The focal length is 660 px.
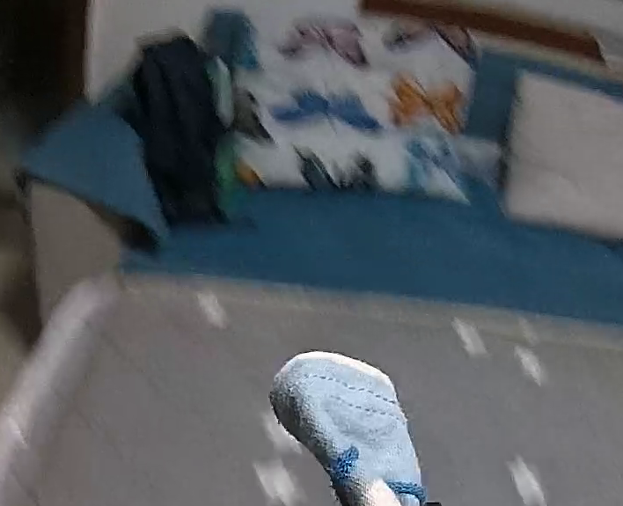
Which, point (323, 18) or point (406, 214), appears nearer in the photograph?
point (406, 214)

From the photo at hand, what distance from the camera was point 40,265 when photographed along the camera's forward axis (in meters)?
1.26

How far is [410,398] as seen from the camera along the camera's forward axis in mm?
430

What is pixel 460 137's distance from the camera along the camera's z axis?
175.7 cm

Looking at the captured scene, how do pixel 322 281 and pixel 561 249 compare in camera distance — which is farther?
pixel 561 249

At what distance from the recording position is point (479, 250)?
143.3cm

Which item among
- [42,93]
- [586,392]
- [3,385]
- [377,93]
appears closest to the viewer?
[586,392]

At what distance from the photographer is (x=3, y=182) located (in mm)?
2309

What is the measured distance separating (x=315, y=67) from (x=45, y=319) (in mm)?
885

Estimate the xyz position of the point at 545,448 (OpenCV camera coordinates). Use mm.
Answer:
(151, 125, 396)

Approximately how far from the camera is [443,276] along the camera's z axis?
1.30 meters

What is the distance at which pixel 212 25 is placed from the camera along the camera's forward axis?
1722 mm

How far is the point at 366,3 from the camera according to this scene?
193.4cm

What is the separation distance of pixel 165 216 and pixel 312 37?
67.1 centimetres

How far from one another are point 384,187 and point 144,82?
2.165ft

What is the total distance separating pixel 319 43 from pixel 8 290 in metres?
1.06

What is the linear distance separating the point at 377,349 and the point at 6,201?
2059 millimetres

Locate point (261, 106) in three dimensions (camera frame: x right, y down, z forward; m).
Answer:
(-0.127, -0.364, 1.614)

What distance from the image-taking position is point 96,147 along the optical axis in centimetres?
120.9

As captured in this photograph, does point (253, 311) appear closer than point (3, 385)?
Yes

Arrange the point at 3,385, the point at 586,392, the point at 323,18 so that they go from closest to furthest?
the point at 586,392, the point at 3,385, the point at 323,18

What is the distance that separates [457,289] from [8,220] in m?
1.54

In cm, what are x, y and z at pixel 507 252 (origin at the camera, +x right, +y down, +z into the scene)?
(43.8, -0.8, 144.6)
